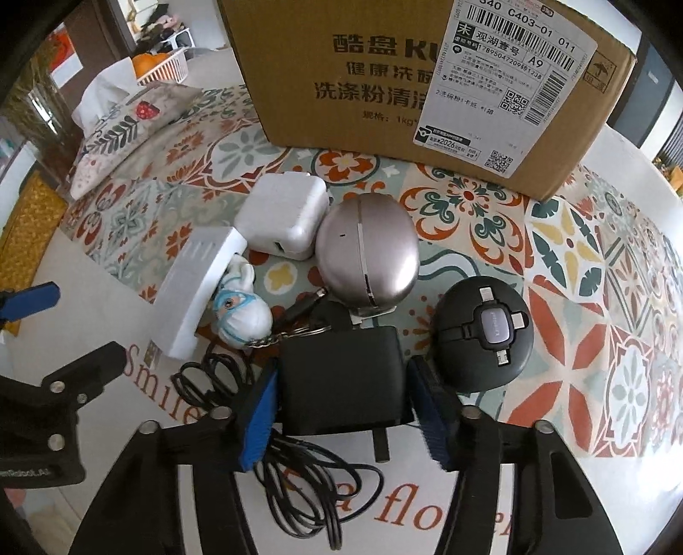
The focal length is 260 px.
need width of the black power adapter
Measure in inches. 2.0
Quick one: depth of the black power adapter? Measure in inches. 3.8
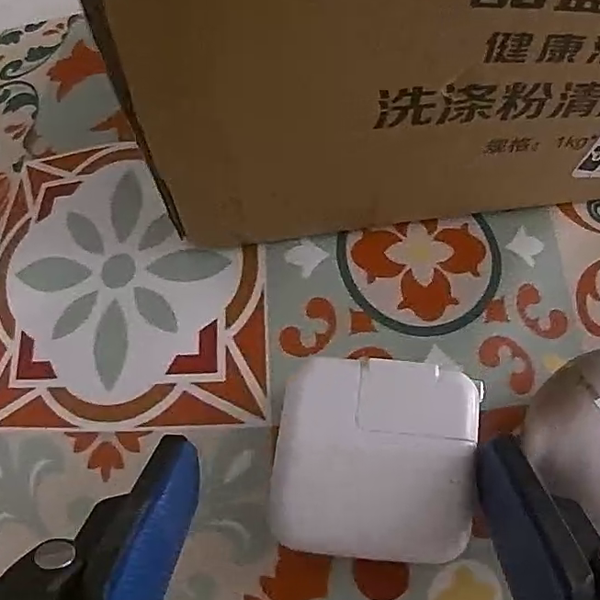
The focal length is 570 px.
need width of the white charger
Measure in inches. 1.5
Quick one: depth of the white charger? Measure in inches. 4.1
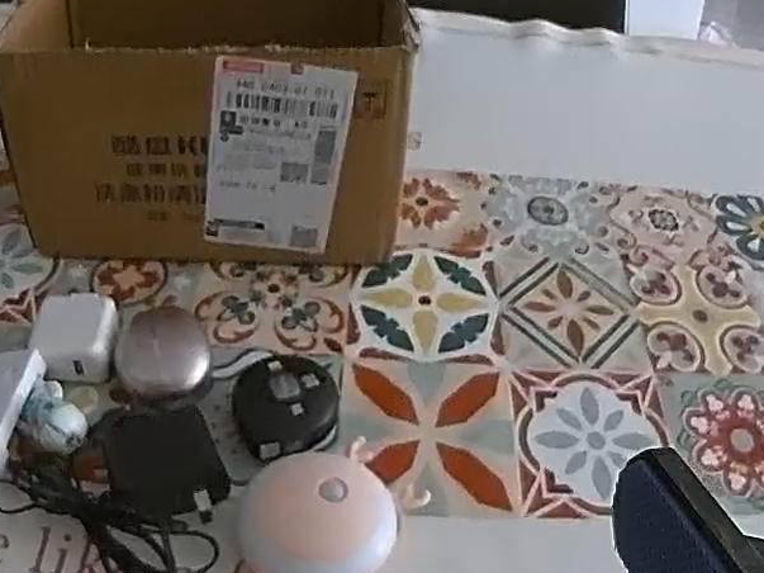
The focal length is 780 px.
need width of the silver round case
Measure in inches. 2.0
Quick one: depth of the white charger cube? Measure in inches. 15.8
